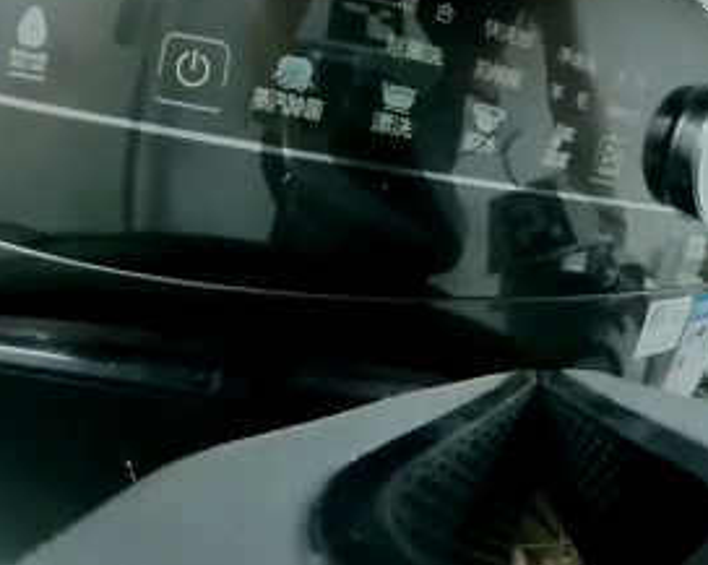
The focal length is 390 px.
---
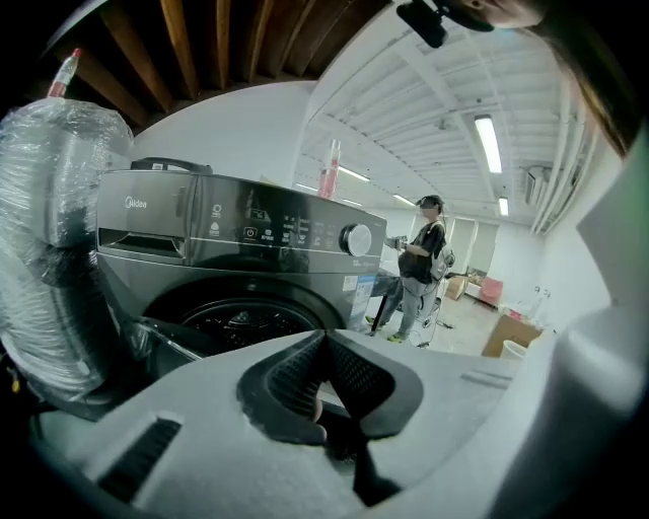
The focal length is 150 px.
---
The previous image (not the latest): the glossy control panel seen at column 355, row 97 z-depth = 10.2 cm
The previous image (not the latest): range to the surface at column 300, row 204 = 11.6 cm
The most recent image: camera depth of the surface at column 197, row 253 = 18.5 cm
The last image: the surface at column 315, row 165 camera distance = 410.1 cm
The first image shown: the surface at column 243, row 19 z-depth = 9.2 cm
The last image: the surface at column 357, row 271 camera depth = 33.4 cm
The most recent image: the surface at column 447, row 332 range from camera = 189.5 cm
